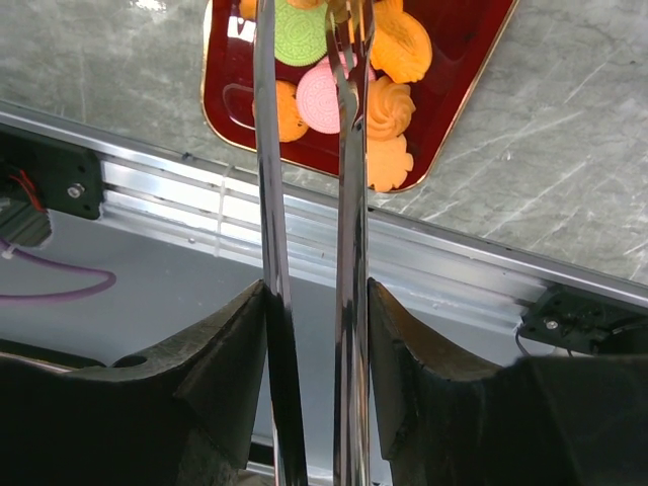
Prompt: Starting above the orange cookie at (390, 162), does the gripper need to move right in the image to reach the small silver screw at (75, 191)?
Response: no

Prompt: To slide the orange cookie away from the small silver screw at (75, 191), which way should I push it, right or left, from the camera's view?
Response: right

